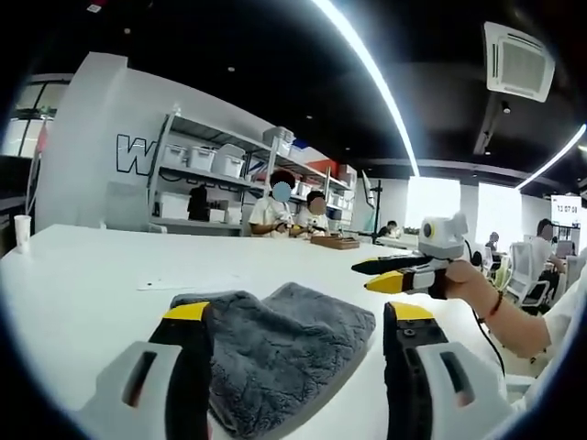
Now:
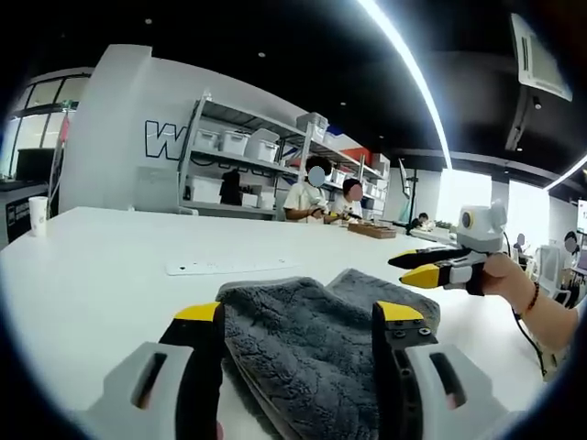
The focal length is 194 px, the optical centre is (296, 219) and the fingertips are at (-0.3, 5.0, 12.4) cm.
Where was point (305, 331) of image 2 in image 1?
[237, 334]
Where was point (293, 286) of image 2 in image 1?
[229, 298]
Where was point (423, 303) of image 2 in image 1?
[354, 313]
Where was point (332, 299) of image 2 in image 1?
[261, 309]
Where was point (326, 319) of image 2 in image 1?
[254, 325]
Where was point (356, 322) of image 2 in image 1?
[283, 329]
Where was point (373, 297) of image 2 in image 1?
[307, 308]
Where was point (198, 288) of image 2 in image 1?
[163, 301]
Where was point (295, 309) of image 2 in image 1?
[230, 316]
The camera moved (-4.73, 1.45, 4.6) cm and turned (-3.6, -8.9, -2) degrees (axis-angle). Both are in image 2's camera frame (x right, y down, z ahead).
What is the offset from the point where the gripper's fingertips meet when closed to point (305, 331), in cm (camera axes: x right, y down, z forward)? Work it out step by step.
In image 1: (237, 334)
Lens distortion: too large to triangulate
Estimated depth ≈ 14.4 cm
Right of the camera ≈ 0.7 cm
Down from the camera ≈ 9.4 cm
From the fingertips = (right, down, depth) − fingertips = (0.7, 9.4, 14.4) − (-0.3, 5.0, 12.4) = (1.0, 4.4, 2.0) cm
Between the fingers? no
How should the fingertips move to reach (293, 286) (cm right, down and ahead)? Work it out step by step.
In image 1: (229, 298)
Lens distortion: too large to triangulate
Estimated depth ≈ 18.5 cm
Right of the camera ≈ -0.4 cm
Down from the camera ≈ 6.7 cm
From the fingertips = (right, down, depth) − fingertips = (-0.4, 6.7, 18.5) − (-0.3, 5.0, 12.4) = (-0.1, 1.7, 6.1) cm
Between the fingers? no
